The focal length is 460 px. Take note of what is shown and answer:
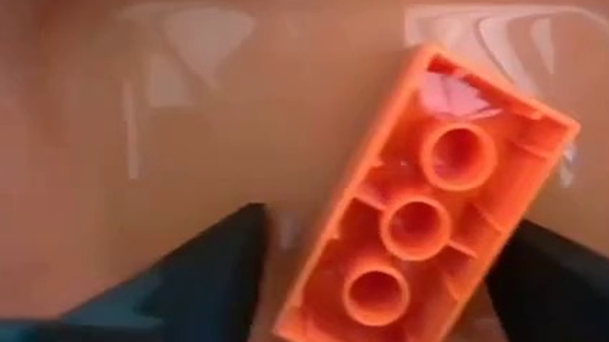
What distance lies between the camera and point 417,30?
0.330ft

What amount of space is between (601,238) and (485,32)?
0.057 m

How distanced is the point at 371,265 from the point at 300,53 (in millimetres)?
50

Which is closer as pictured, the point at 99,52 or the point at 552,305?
the point at 552,305

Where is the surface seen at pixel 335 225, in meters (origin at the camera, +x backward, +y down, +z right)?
(-0.082, 0.010, 0.006)

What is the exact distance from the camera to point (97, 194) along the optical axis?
110 millimetres

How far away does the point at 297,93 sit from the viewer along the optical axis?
0.343 ft

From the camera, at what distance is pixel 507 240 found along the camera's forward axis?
0.083 metres

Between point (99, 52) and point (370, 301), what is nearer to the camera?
point (370, 301)

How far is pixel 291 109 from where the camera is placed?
4.14 inches

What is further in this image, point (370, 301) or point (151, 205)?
point (151, 205)

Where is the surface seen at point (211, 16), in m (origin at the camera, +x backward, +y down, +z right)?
(-0.103, -0.035, -0.021)

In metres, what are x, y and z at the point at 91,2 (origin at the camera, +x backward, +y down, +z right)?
(-0.102, -0.037, -0.047)

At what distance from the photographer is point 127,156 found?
0.109m

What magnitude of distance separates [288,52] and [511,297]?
0.069m

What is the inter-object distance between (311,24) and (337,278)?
5.5 cm

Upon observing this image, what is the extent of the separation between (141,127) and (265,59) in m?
0.033

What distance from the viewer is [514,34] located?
0.328 ft

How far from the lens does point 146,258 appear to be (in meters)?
0.113

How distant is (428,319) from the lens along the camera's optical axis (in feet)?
0.280

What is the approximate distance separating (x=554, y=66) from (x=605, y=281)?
0.055 metres
